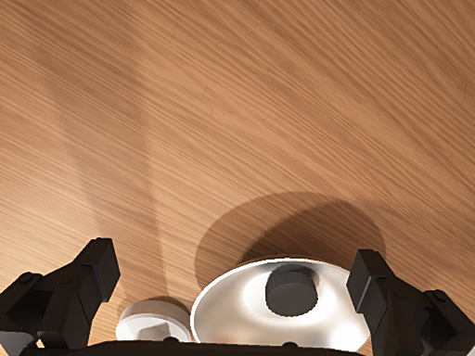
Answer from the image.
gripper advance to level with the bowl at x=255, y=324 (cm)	11.7
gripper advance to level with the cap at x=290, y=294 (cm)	10.5
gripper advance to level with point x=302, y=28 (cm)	12.9
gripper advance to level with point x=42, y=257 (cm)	12.2
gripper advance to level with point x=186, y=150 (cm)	12.6
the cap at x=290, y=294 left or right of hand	right
